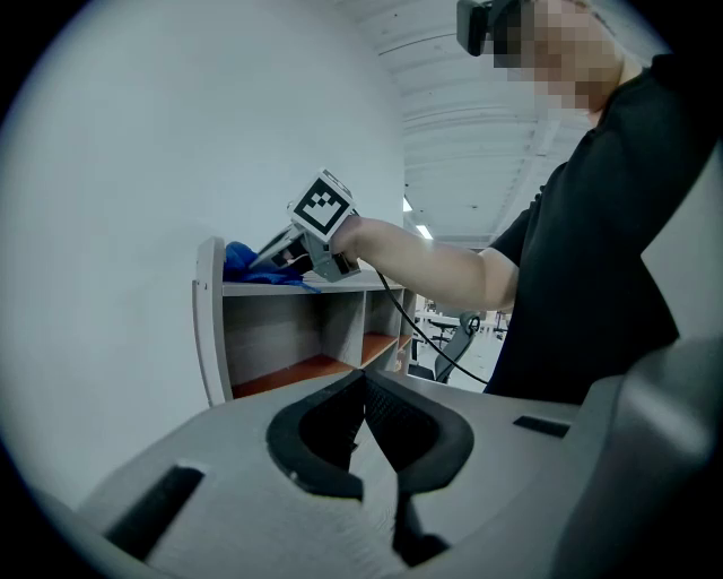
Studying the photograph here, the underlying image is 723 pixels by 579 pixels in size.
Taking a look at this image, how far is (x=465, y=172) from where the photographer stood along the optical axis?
195.7cm

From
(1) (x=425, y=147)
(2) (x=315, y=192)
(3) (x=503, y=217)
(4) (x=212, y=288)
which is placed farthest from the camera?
(3) (x=503, y=217)

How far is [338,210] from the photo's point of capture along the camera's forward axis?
0.207 metres

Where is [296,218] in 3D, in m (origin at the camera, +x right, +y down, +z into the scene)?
(-0.081, -0.085, 0.196)

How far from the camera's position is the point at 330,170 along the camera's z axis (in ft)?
1.504

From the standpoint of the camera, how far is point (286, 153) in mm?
327

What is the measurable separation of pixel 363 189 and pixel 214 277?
0.626 meters

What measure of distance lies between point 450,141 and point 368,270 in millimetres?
2016

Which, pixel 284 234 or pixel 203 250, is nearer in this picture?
pixel 203 250

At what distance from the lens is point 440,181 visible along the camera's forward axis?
2.326 m

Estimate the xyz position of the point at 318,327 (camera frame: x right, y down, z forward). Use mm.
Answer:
(-126, 117, 475)

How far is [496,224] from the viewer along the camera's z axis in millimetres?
3385

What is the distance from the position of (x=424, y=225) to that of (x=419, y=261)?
428.4 cm

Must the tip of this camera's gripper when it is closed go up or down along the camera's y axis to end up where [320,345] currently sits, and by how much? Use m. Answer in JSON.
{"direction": "down", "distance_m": 0.122}

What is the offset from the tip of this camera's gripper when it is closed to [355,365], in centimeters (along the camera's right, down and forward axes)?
(-2.5, 15.6, 31.7)

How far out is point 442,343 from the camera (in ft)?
11.358

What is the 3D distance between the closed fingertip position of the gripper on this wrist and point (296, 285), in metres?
0.185

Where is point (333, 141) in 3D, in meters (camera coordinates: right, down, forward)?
(-0.091, -0.469, 0.450)

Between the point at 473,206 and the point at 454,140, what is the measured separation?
1.847m

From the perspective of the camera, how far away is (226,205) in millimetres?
245

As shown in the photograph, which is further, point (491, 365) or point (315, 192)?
point (491, 365)

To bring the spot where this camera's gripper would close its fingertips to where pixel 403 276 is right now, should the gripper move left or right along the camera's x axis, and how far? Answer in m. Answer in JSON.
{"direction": "right", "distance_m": 0.059}

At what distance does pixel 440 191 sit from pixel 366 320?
2947mm

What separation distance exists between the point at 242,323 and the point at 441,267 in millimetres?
370

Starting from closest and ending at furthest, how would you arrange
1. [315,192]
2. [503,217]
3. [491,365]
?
1. [315,192]
2. [491,365]
3. [503,217]

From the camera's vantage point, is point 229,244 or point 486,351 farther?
point 486,351

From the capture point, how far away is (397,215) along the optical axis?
3.130 feet
